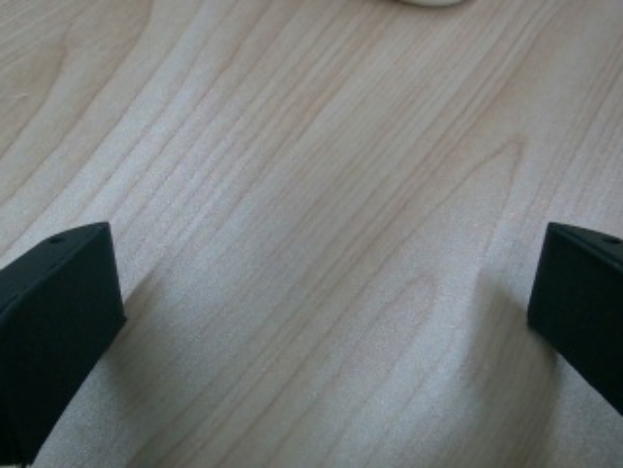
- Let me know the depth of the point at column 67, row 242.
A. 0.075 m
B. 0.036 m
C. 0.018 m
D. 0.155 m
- A
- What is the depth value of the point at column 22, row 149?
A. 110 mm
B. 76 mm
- A
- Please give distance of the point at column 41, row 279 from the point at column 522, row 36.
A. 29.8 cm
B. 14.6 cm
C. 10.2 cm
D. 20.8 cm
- B
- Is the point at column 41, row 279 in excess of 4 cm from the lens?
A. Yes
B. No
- A
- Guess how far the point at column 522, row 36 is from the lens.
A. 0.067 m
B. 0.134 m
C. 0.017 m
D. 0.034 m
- B
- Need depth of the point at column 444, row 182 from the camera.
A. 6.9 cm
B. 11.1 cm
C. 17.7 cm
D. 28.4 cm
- B
